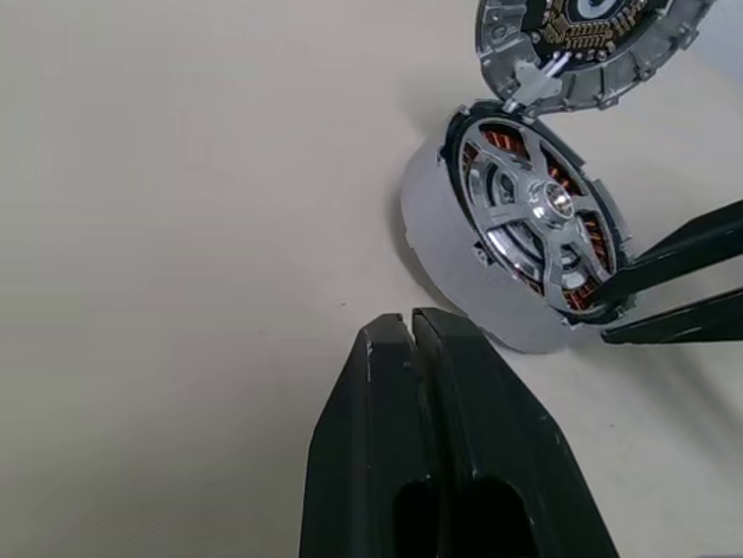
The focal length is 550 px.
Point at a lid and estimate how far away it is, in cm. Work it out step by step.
Pixel: (587, 9)
Edge pixels: (477, 22), (699, 22)
Apparent span = 699 − 477 = 222 px
True span ≈ 7.4 cm
Distance = focal length × true span / apparent span = 550 × 7.4 / 222 = 18.3 cm
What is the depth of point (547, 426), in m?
0.070
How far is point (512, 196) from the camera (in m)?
0.197
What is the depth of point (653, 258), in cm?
19.0
